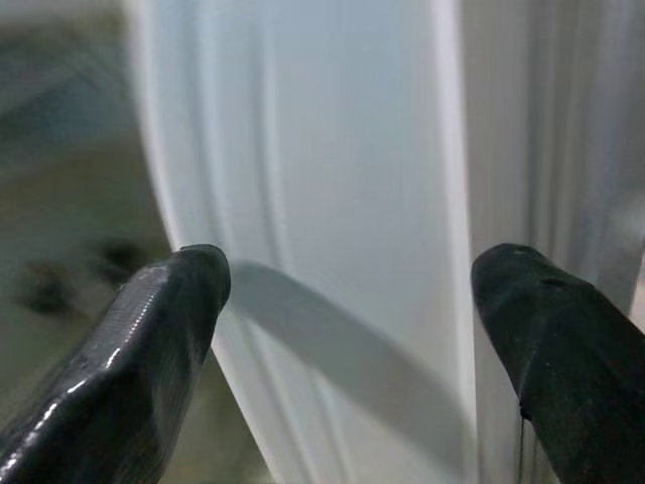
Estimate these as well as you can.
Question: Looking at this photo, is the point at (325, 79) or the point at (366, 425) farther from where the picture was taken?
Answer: point at (366, 425)

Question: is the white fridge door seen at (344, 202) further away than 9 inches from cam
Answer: No.

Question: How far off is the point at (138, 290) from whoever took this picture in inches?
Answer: 2.6

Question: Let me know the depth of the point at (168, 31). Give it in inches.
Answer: 3.4

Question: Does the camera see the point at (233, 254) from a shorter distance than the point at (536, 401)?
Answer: No.

